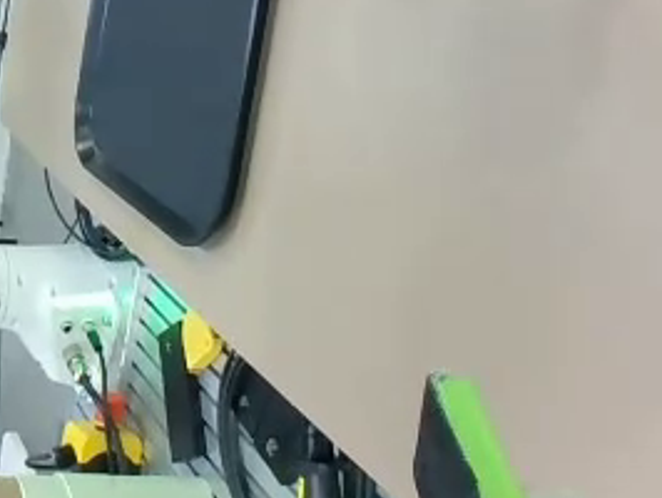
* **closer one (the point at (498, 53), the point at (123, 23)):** point at (498, 53)
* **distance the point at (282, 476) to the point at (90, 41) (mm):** 442
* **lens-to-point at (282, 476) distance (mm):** 779
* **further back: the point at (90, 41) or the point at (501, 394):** point at (90, 41)
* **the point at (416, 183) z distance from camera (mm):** 439
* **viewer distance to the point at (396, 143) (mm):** 454
